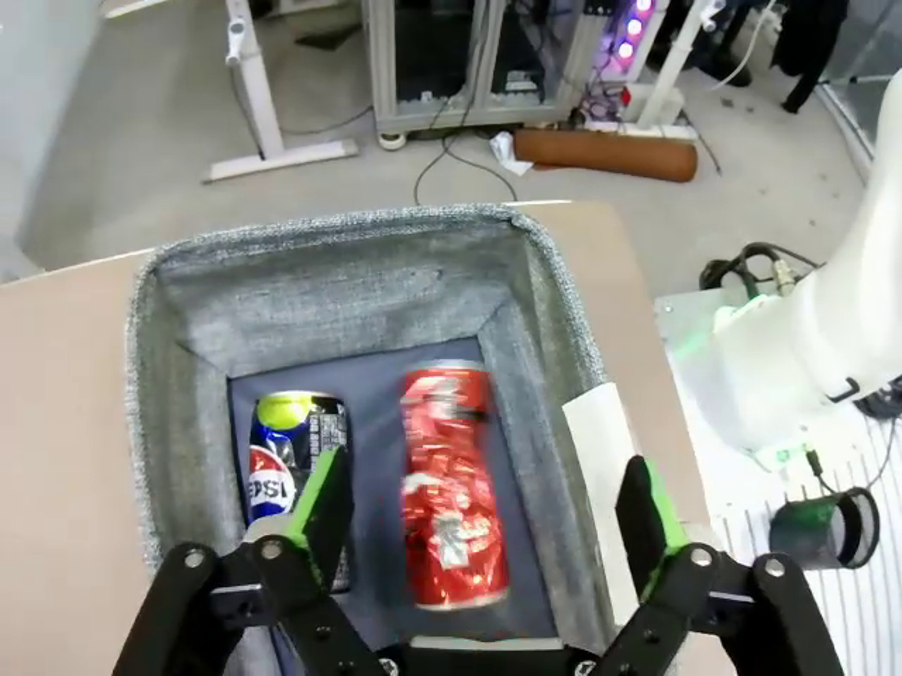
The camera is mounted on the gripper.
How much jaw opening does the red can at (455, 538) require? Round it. 0.05 m.
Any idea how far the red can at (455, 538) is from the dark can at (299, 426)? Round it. 0.10 m.
